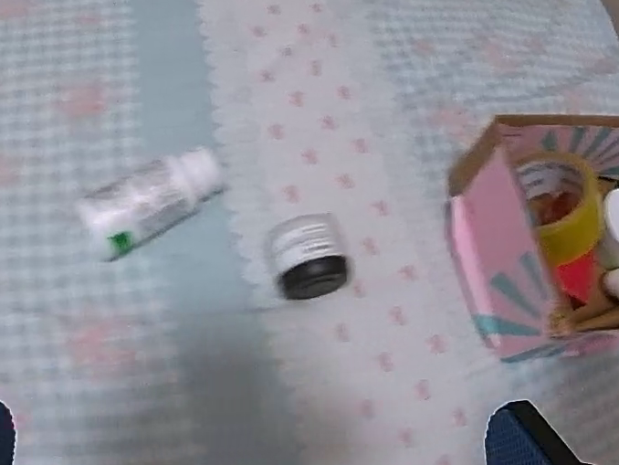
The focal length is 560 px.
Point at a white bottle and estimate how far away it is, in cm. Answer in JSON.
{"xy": [151, 215], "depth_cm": 42.7}
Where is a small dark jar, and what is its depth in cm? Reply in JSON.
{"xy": [309, 258], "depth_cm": 40.9}
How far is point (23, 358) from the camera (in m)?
0.396
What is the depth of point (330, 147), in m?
0.513
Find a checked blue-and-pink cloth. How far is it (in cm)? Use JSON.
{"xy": [32, 124], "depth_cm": 48.9}
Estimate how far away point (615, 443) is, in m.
0.409
